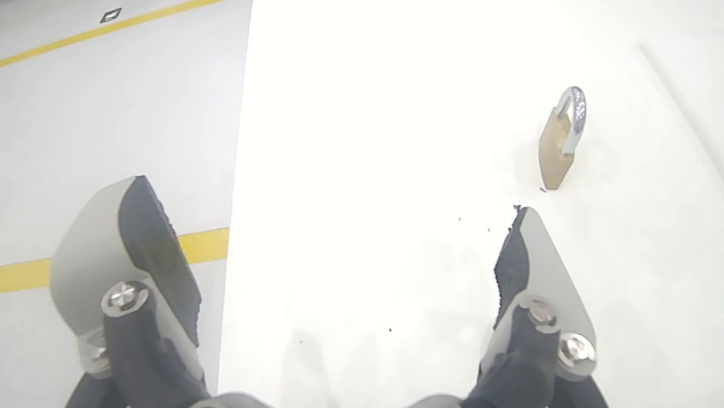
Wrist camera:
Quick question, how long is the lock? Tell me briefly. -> Around 2.7 inches long.
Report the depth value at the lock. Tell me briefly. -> Roughly 8.9 inches from the viewpoint.
